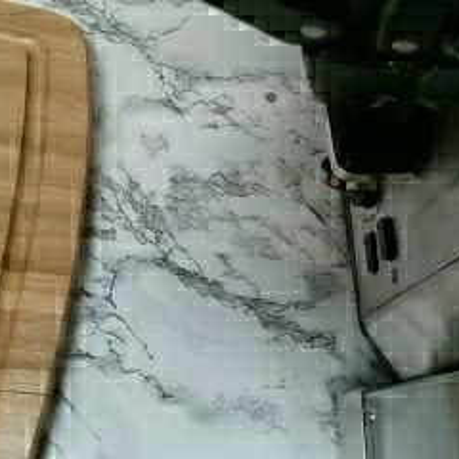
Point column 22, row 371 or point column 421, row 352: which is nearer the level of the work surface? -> point column 22, row 371
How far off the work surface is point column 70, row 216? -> around 1.8cm
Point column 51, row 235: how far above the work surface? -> around 1.8cm
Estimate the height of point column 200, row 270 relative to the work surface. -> around 0.0cm
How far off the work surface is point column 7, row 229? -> around 1.8cm
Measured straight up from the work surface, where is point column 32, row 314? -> around 1.8cm
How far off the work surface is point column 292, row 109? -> around 0.0cm
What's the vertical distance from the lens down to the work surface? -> around 24.9cm
